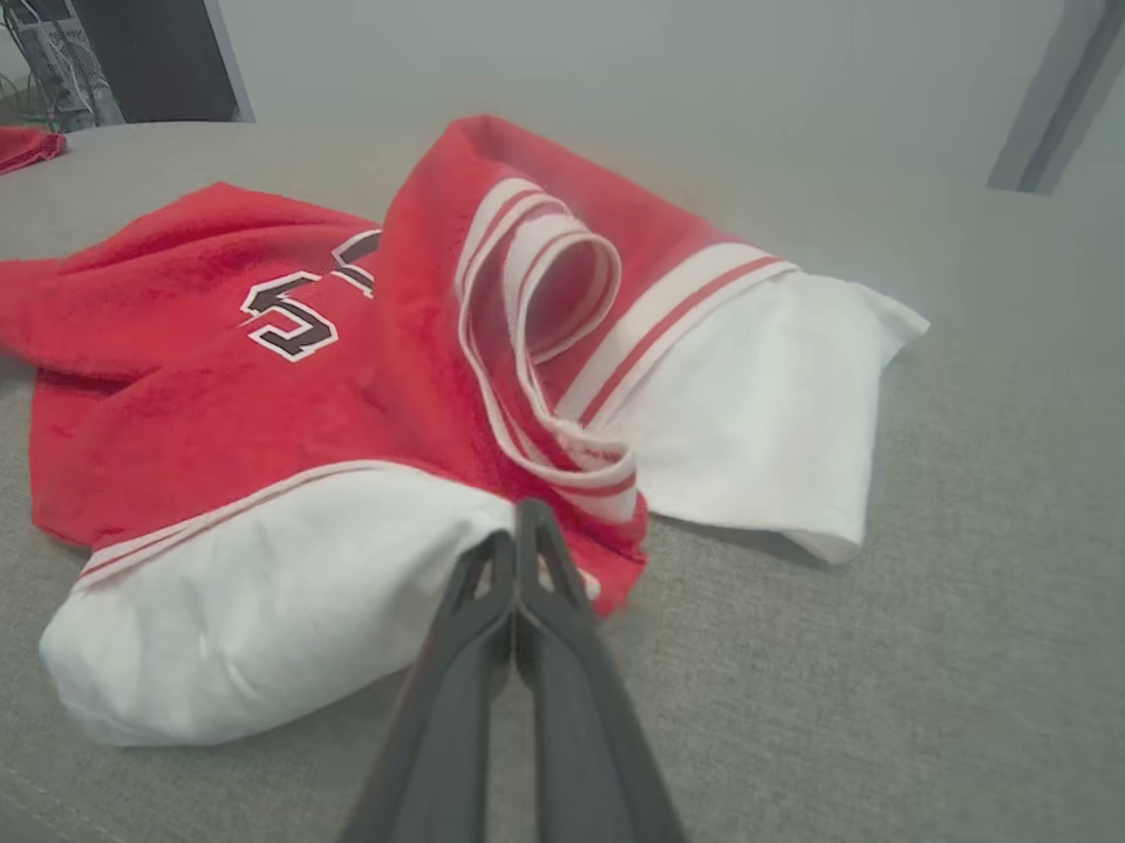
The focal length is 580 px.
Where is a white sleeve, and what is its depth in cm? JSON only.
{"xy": [744, 423], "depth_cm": 18.1}
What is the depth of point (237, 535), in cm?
13.2
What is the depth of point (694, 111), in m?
0.654
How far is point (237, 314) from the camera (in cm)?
22.8
